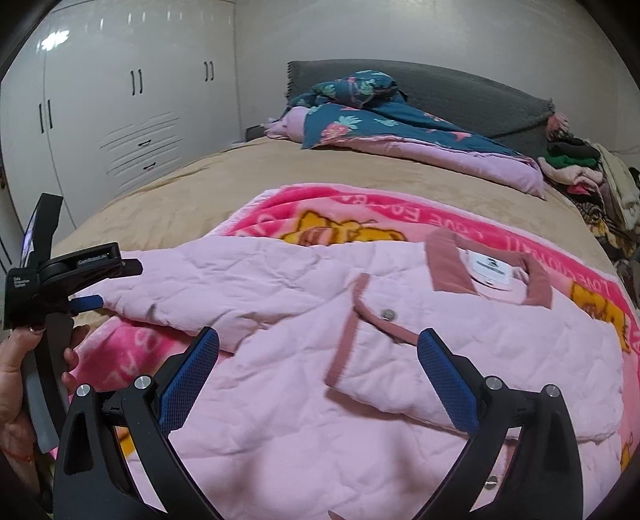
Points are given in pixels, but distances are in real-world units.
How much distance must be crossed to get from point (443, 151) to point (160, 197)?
3.673ft

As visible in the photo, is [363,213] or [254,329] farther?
[363,213]

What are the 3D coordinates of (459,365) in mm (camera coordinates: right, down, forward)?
(52, 38, 75)

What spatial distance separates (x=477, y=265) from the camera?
32.1 cm

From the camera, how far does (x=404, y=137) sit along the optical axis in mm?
928

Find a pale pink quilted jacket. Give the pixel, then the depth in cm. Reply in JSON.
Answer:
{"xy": [500, 340], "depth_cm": 18.7}

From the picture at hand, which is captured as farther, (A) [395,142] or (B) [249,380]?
(A) [395,142]

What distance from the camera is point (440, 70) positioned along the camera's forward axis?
1.214 metres

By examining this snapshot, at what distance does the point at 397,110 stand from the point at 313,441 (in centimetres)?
137.5

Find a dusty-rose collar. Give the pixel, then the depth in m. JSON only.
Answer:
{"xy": [448, 264], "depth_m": 0.303}

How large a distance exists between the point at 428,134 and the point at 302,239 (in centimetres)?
94.4

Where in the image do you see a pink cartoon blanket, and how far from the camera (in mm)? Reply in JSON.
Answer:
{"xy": [360, 212], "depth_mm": 484}

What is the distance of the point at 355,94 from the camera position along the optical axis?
1.049 metres

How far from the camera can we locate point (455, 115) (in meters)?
1.282

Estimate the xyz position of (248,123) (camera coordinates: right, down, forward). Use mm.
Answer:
(-738, -1474, 2203)

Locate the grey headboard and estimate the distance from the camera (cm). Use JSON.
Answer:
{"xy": [460, 96], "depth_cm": 120.4}

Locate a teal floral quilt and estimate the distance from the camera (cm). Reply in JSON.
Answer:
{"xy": [380, 124], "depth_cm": 98.0}

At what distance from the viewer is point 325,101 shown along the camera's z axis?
1182 mm

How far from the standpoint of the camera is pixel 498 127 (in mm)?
1165

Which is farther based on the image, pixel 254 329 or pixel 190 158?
pixel 190 158

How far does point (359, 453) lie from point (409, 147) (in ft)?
3.471

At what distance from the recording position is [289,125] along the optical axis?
1241mm
